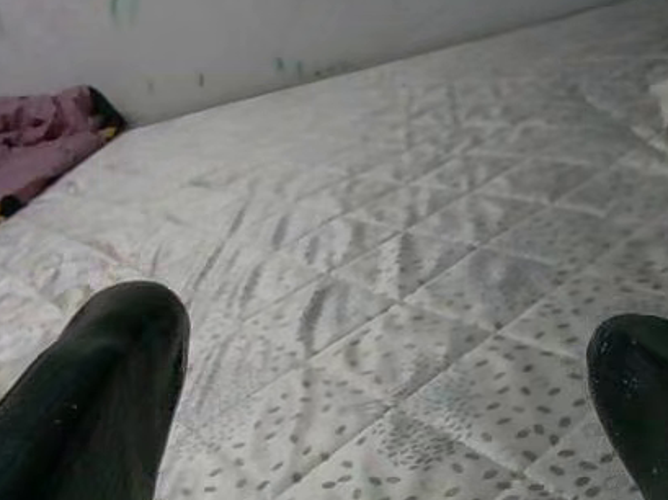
how far away is the surface at (273, 389) from the camera in this shot
=> ~48.1 cm
how far away is the surface at (546, 183) from the camera in this shot
=> ~67.3 cm
how far away is the surface at (276, 438) from the camera in this shot
=> ~43.0 cm
how far away is the surface at (654, 383) from the camera in this shot
=> ~8.2 cm
how far away is the surface at (61, 298) from the camera in this shot
=> ~76.1 cm
how far away is the surface at (526, 64) from the camera in this shot
=> ~111.3 cm
Calculate the distance from the surface at (654, 383) to the surface at (276, 438).
=> ~37.3 cm
Checking: how far is the surface at (526, 64) from the surface at (273, 389)?
=> ~83.7 cm
